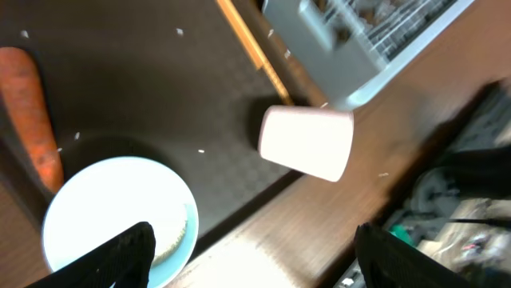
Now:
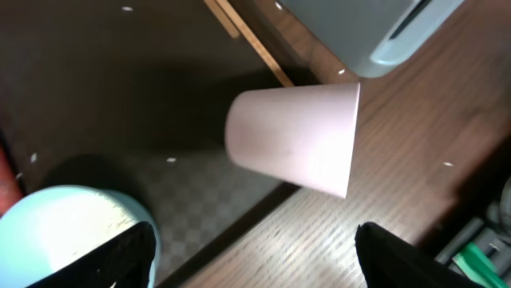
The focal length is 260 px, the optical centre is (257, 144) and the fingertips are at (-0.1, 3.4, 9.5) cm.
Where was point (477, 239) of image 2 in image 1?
[401, 222]
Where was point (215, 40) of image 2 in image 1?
[244, 67]
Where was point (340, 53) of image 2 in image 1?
[327, 91]
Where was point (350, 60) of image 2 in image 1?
[333, 97]
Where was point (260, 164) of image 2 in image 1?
[279, 157]
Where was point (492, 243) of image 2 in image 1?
[410, 226]
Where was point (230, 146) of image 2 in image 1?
[261, 143]
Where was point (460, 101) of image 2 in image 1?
[390, 135]
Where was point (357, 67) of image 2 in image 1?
[337, 102]
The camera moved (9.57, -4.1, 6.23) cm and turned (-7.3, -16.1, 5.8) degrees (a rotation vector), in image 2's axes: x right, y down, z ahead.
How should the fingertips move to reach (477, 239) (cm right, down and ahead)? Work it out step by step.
In image 1: (401, 222)
Lens distortion: small
With the camera's turn undone = (401, 222) rotated by (7.3, 16.1, -5.8) degrees = (518, 179)
Parallax in y = 179 − 239 = -60 px
Pixels from centre = 179 − 144 = 35 px
Depth = (focal length × move down − pixels from centre × move ahead) / parallax = (260 × (-4.1) − 35 × 6.23) / (-60) = (-1066 − 218.05) / (-60) = -1284.05 / (-60) = 21.4 cm
Right of the camera ≈ 18.4 cm
Down from the camera ≈ 8.0 cm
From the fingertips = (right, down, depth) − fingertips = (18.4, 8.0, 21.4) − (-0.1, 3.4, 9.5) = (18.5, 4.6, 11.9) cm
Is that point where the fingertips would close? no
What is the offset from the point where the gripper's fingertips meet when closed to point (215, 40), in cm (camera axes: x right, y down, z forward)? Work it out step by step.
In image 1: (244, 67)
Lens distortion: small
With the camera's turn undone = (244, 67) rotated by (7.3, 16.1, -5.8) degrees = (309, 25)
Parallax in x = 309 − 215 = 94 px
Pixels from centre = 309 − 257 = 52 px
Depth = (focal length × move right − pixels from centre × move ahead) / parallax = (260 × 9.57 − 52 × 6.23) / 94 = (2488.2 − 323.96) / 94 = 2164.24 / 94 = 23.0 cm
Right of the camera = (x − centre x) × depth / focal length = (215 − 257) × 23.0 / 260 = -3.7 cm
Down from the camera = (y − centre y) × depth / focal length = (40 − 144) × 23.0 / 260 = -9.2 cm
From the fingertips = (right, down, depth) − fingertips = (-3.7, -9.2, 23.0) − (-0.1, 3.4, 9.5) = (-3.6, -12.6, 13.5) cm
Is that point where the fingertips would close? no
